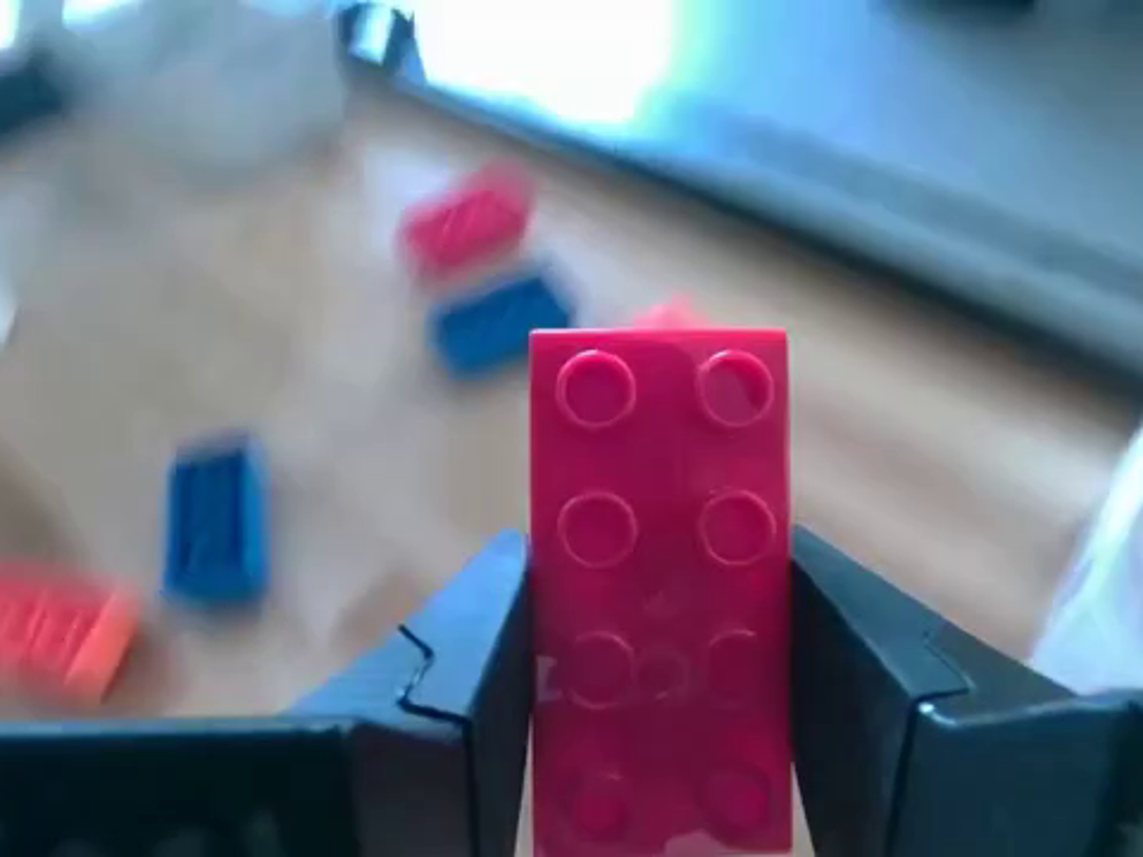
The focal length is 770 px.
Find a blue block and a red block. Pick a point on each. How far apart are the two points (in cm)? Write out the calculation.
Blue block: pixel (486, 322), depth ≈ 35.2 cm
Red block: pixel (29, 627), depth ≈ 26.8 cm
Offset across the image ≈ 19.2 cm
Depth offset = 35.2 - 26.8 = 8.4 cm
Total distance = sqrt(offset across the image^2 + depth offset^2) = sqrt(19.2^2 + 8.4^2) = 21.0 cm
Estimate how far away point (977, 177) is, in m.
0.440
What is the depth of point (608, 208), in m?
0.439
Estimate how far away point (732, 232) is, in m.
0.417
